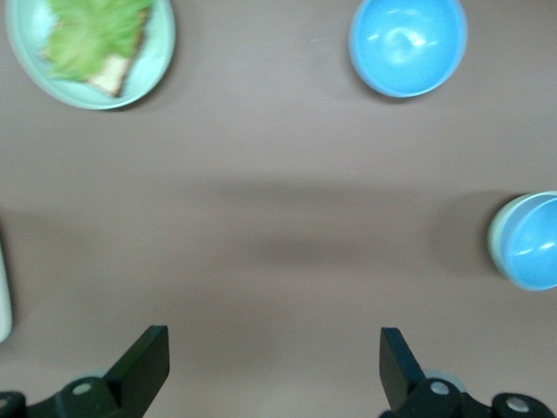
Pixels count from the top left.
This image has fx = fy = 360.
Operator: whats the distance to the blue bowl located at 409,27 from the gripper fingers
(in centimetres)
Robot: The fingertips are 43.7 centimetres from the blue bowl located at 409,27.
